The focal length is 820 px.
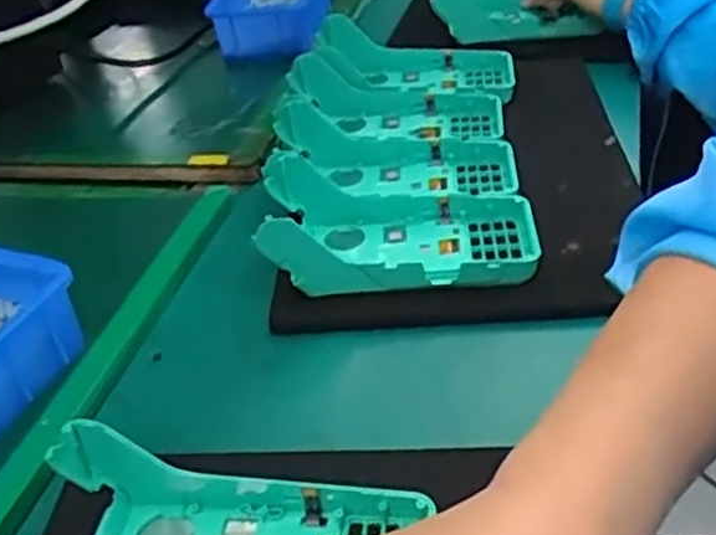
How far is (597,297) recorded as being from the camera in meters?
0.48

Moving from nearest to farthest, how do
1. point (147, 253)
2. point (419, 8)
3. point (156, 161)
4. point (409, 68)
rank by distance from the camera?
1. point (147, 253)
2. point (156, 161)
3. point (409, 68)
4. point (419, 8)

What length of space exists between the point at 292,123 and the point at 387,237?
119 mm

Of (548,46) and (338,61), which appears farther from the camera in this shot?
(548,46)

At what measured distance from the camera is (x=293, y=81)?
26.67 inches

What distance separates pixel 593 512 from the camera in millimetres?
255

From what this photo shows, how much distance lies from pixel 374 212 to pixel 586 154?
172 mm

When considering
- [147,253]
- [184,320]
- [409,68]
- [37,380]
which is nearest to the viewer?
[37,380]

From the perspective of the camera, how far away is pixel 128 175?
2.182 feet

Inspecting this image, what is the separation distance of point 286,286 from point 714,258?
0.27 metres

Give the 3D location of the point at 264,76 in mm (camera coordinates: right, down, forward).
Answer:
(-87, -178, 766)

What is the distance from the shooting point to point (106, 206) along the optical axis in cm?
61.5

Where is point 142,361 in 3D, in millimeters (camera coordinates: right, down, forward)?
(-125, 55, 484)

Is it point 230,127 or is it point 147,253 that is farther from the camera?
point 230,127

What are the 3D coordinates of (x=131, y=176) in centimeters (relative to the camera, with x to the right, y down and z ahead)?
(-18.1, -7.2, 66.4)

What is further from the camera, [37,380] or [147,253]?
[147,253]

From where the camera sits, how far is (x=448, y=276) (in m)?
0.50

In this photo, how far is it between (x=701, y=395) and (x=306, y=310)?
0.27 metres

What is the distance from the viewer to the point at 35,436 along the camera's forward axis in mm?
429

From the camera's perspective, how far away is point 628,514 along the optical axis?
0.852 feet

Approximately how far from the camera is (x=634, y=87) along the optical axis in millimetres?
719

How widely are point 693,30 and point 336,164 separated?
32.1cm

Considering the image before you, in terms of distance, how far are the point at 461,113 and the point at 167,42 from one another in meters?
0.41
